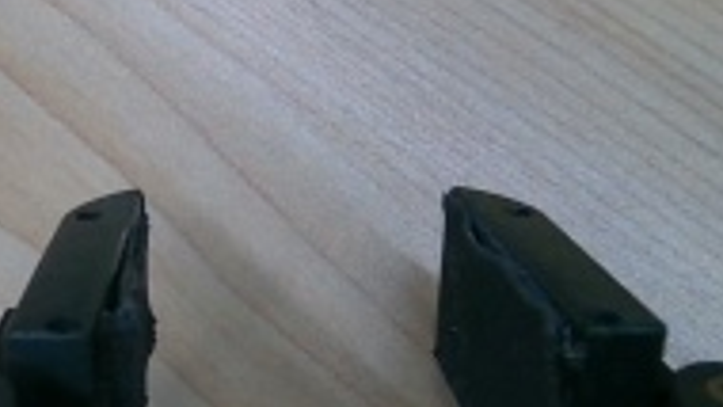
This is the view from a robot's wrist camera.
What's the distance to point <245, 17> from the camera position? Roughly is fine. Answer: 5 inches or so.
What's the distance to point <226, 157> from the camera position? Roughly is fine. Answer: 5 inches or so.
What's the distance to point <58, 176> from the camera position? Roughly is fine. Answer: 5 inches or so.
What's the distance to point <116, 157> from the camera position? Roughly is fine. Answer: 5 inches or so.
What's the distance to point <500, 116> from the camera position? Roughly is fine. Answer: 5 inches or so.
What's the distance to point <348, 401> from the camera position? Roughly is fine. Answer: 4 inches or so.
